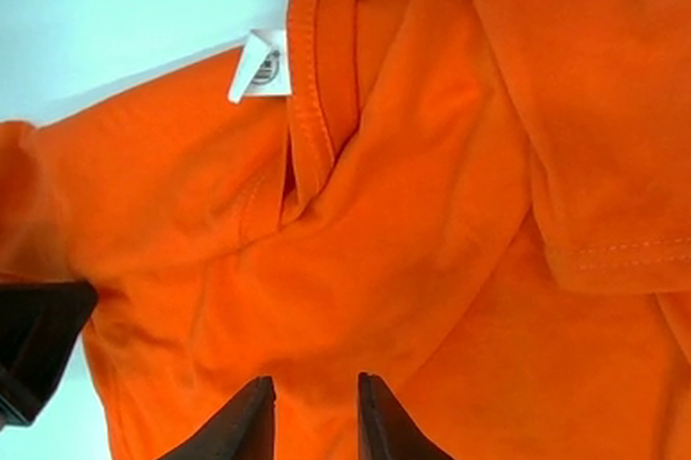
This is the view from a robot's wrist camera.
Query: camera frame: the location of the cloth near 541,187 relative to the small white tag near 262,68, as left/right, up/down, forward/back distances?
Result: right by 4.2 inches, down by 2.1 inches, back by 1.2 inches
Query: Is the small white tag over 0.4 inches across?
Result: yes
